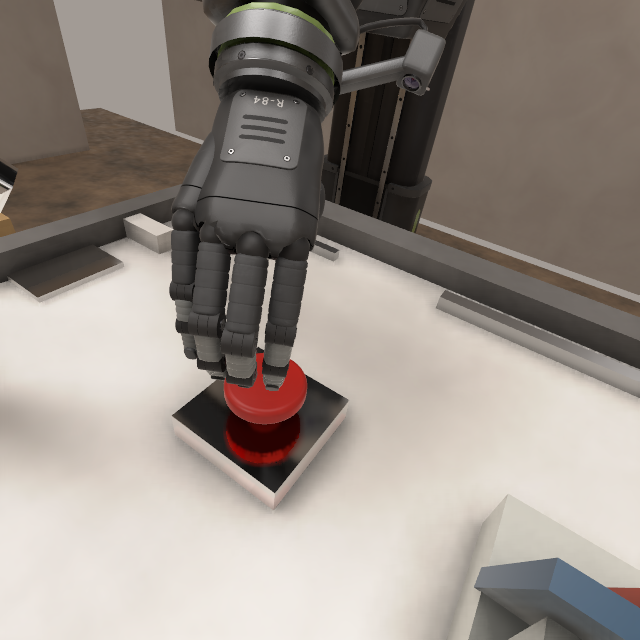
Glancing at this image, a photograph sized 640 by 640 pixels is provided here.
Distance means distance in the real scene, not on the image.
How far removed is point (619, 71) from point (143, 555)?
8.909 ft

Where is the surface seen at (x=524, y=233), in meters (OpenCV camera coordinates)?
(1.336, -0.565, 2.528)

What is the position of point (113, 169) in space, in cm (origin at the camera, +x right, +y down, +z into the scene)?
(-153.8, -112.1, 288.2)

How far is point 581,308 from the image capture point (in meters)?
0.419

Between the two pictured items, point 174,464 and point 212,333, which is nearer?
point 212,333

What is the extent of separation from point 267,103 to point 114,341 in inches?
10.14

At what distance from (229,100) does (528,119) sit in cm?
261.4

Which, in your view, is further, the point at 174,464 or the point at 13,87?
the point at 13,87

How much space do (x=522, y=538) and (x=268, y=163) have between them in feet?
0.761

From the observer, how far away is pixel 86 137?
307.4cm

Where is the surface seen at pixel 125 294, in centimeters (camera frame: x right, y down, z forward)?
(-19.8, -2.6, 39.3)

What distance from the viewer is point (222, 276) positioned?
0.541 ft

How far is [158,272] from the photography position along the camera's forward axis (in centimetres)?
43.0

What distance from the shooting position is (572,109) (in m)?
2.100

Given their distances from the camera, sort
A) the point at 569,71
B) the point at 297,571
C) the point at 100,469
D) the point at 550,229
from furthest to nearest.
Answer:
the point at 550,229 > the point at 569,71 > the point at 100,469 > the point at 297,571

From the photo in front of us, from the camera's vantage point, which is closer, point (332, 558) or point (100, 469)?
point (332, 558)

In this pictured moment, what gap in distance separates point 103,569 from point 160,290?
0.261m

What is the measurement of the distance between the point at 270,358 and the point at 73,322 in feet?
0.870

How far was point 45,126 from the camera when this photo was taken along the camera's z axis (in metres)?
2.811

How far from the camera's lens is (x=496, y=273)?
0.457 meters

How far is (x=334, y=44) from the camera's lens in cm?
17.8

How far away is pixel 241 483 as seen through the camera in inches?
9.95

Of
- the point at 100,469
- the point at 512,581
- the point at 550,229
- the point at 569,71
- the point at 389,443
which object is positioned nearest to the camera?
the point at 512,581
